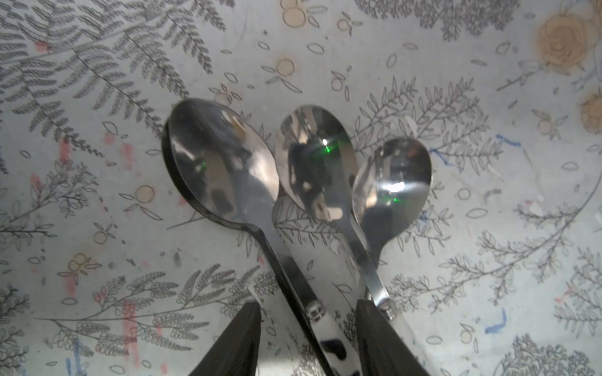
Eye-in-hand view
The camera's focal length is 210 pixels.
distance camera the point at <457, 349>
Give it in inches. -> Around 4.1 in
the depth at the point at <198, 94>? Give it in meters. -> Around 0.104 m
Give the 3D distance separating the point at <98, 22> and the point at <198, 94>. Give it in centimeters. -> Around 5.5 cm
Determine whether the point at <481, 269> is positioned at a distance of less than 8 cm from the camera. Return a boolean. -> False
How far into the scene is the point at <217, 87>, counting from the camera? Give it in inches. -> Around 4.1 in
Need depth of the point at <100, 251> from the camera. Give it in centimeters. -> Around 10.1 cm
